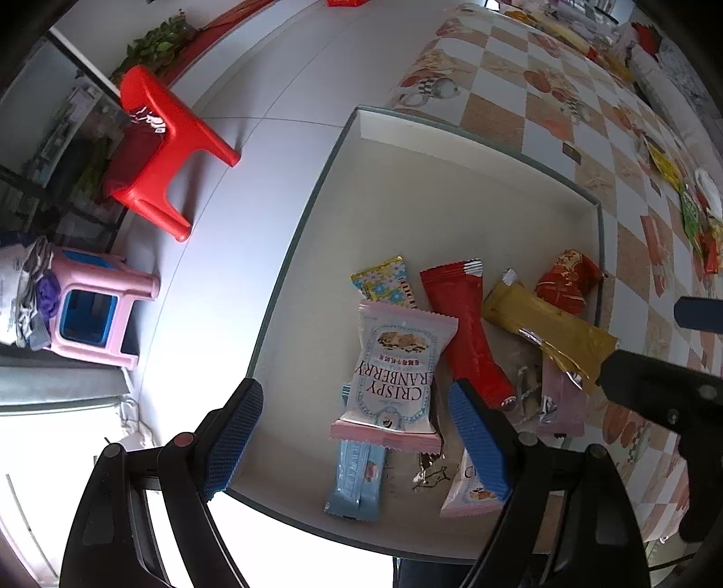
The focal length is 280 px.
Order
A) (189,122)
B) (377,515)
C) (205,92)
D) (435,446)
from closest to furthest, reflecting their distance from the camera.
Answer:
(435,446) → (377,515) → (189,122) → (205,92)

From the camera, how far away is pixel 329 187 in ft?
0.574

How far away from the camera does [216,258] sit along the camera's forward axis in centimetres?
82.0

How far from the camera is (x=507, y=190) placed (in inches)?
7.23

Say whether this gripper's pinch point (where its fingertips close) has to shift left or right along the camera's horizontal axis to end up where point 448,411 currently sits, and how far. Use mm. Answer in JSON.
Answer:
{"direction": "right", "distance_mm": 58}

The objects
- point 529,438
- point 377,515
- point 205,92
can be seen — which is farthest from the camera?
point 205,92

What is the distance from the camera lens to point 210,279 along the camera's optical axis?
31.96 inches

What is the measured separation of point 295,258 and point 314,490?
157 mm

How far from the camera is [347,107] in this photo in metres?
0.866

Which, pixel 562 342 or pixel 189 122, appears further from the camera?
pixel 189 122

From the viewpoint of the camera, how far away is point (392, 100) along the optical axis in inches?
8.48

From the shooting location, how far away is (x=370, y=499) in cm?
15.1

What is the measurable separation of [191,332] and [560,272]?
3.065 feet

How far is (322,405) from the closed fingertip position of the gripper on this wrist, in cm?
5.6

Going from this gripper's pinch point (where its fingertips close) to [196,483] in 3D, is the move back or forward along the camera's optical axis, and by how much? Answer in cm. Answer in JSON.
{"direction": "back", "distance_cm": 7.8}

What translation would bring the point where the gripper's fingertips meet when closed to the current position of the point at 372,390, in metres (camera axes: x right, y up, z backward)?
(0.009, -0.008, -0.011)

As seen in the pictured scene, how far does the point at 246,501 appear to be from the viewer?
14.7cm

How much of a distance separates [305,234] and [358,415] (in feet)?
0.360

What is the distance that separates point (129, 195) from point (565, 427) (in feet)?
3.270

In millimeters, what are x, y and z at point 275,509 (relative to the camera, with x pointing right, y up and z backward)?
(-53, -134, -146)

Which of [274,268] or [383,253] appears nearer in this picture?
[383,253]

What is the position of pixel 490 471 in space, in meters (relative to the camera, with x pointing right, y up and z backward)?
(0.045, -0.054, -0.073)

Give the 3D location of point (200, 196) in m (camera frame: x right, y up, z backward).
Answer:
(-0.578, 0.418, -0.868)

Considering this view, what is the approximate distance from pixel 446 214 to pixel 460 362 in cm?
10.3

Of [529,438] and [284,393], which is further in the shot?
[284,393]

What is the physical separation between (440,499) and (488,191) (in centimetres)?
22.9

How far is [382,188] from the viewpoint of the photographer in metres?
0.191
